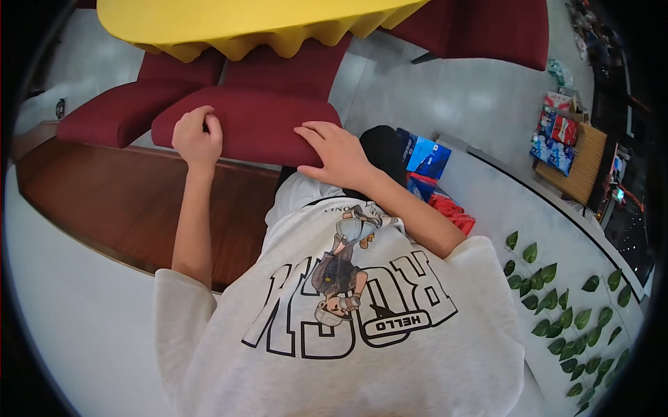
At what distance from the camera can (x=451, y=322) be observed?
17.1cm

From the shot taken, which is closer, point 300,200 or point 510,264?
point 300,200

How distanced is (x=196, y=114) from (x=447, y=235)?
45.0 centimetres

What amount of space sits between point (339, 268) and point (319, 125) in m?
0.25

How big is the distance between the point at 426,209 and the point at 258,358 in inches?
12.34

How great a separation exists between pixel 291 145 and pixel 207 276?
278 millimetres

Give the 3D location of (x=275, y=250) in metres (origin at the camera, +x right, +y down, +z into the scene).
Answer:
(-0.081, 0.062, 0.278)

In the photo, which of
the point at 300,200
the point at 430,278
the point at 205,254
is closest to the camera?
the point at 430,278

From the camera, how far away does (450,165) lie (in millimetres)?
1230

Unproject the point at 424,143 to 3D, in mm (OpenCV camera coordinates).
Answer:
(528, -366, 1168)

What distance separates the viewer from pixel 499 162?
91.8cm

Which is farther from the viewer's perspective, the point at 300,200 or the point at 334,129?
the point at 300,200

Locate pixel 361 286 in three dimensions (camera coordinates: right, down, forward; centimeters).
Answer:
(2.8, 9.1, 22.5)

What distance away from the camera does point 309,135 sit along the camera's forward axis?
35.9 centimetres

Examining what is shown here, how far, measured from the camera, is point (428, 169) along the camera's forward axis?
1.24 m

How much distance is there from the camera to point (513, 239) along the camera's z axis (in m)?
0.70

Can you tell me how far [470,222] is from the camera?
3.078 feet

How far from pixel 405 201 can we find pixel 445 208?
729mm

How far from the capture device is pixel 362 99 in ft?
4.12

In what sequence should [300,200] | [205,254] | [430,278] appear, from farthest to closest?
1. [300,200]
2. [205,254]
3. [430,278]

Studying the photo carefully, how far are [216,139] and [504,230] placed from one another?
1.16 metres

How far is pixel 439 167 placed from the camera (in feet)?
4.13
